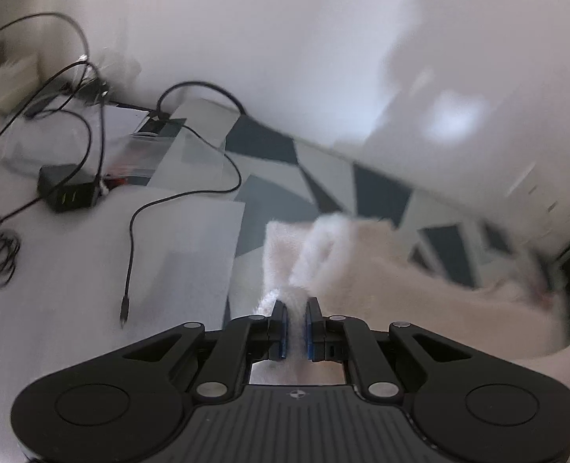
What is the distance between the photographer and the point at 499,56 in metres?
0.273

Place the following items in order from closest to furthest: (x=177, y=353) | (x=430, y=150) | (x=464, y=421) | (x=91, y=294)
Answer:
(x=464, y=421) < (x=177, y=353) < (x=91, y=294) < (x=430, y=150)

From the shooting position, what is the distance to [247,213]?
0.317m

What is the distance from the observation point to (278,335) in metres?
0.100

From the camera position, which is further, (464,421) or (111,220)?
(111,220)

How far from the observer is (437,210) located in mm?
438

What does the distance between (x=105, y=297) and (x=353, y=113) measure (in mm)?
386

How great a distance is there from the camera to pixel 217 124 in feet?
1.287

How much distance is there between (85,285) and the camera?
0.209m

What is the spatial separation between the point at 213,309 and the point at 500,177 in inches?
19.89

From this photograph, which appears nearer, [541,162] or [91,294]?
[91,294]

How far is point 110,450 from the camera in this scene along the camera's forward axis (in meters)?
0.036

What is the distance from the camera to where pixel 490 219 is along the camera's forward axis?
0.481m

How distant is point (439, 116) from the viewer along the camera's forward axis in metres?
0.368

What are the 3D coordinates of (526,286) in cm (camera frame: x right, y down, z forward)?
(44.3, 10.2, 39.6)

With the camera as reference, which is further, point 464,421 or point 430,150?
point 430,150

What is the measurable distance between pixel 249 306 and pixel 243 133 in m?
0.258

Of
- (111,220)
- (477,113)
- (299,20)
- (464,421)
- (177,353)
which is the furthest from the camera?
(477,113)

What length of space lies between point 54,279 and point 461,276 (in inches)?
18.79

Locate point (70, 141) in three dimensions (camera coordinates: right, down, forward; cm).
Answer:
(-29.3, -12.1, 30.4)

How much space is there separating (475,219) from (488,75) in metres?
0.271

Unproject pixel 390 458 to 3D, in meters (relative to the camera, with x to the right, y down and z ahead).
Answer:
(0.018, 0.041, 0.038)

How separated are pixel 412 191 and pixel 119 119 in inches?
18.50
